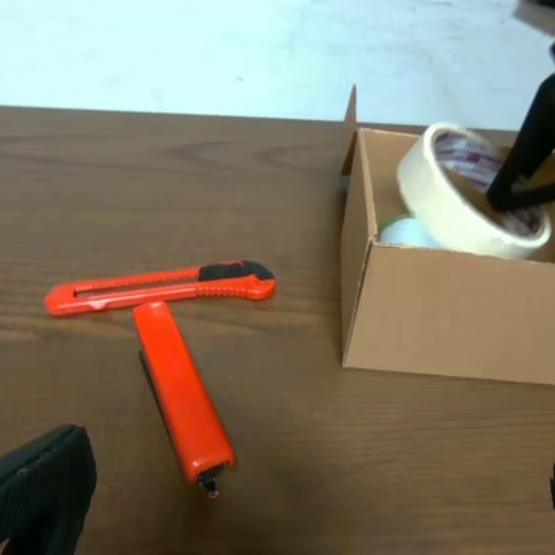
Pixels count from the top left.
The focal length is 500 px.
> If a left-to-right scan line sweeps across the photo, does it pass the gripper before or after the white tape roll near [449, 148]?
Before.
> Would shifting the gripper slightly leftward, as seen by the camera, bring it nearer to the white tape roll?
No.
